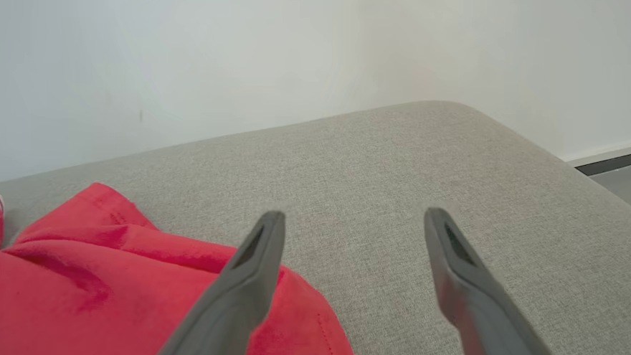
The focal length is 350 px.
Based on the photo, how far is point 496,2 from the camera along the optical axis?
0.591 meters

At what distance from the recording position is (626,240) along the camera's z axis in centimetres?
21.8

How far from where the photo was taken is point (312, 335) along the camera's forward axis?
17.6 cm

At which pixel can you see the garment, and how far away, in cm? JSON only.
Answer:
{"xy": [87, 277], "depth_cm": 21.2}

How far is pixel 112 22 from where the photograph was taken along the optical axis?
0.555 m

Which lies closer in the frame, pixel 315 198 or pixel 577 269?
pixel 577 269

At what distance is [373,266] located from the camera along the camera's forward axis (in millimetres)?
228

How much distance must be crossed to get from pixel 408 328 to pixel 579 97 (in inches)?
29.43

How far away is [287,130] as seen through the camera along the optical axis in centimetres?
45.7

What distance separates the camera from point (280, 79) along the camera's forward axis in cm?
61.0

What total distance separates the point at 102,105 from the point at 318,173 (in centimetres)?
43.4

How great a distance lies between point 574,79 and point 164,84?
2.482 ft

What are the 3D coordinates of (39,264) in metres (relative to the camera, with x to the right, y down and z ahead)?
(-0.160, 0.051, 0.222)

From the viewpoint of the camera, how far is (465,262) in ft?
0.275

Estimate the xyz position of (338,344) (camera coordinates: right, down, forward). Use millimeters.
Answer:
(11, 87, 178)

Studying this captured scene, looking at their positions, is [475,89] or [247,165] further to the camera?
[475,89]

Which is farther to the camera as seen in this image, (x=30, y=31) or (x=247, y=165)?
(x=30, y=31)

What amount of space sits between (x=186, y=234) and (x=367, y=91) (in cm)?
44.4
